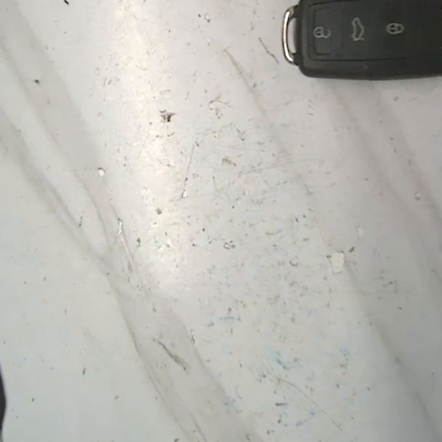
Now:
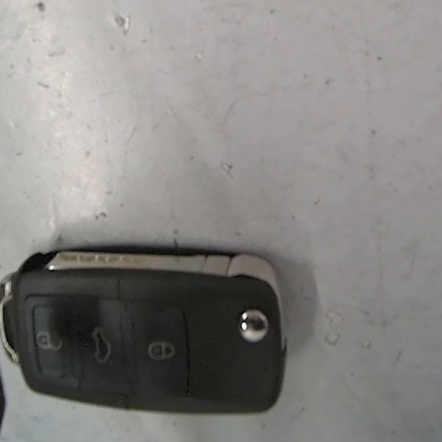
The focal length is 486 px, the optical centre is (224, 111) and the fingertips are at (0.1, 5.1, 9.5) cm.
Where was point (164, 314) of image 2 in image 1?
[398, 5]
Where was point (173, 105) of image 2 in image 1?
out of view
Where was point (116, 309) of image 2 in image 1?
[369, 5]
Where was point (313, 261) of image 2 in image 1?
out of view
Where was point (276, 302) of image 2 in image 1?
out of view
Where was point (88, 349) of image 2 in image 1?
[348, 33]
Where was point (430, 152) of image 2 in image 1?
out of view
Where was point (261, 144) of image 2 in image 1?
out of view
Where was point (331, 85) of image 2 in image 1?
out of view
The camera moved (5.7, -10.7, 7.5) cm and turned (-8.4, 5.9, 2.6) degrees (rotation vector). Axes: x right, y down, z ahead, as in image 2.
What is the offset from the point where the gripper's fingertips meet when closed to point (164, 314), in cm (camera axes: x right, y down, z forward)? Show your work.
In image 1: (398, 5)
Lens distortion: small
Corrected for the turn = (398, 5) rotated by (8.4, -5.9, -2.6) degrees = (343, -75)
Shift in y = -75 - 314 = -389 px
Pixels from centre = -75 - 111 = -186 px
Depth = (focal length * move down - pixels from centre * move ahead) / shift = (486 * (-10.7) - (-186) * 7.5) / (-389) = (-5200.2 - (-1395)) / (-389) = -3805.2 / (-389) = 9.8 cm
Right of the camera ≈ -1.2 cm
Down from the camera ≈ 3.8 cm
From the fingertips = (right, down, depth) - fingertips = (-1.2, 3.8, 9.8) - (0.1, 5.1, 9.5) = (-1.3, -1.3, 0.3) cm
Would the fingertips close on that exact spot? maybe
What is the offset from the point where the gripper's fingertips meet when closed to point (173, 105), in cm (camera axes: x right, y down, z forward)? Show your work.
In image 1: out of view, so can't triangulate
Estimated depth ≈ 11.1 cm
Right of the camera = (x - centre x) * depth / focal length = (173 - 224) * 11.1 / 486 = -1.2 cm
Down from the camera = (y - centre y) * depth / focal length = (105 - 111) * 11.1 / 486 = -0.1 cm
From the fingertips = (right, down, depth) - fingertips = (-1.2, -0.1, 11.1) - (0.1, 5.1, 9.5) = (-1.3, -5.2, 1.6) cm
Would the fingertips close on that exact spot? no
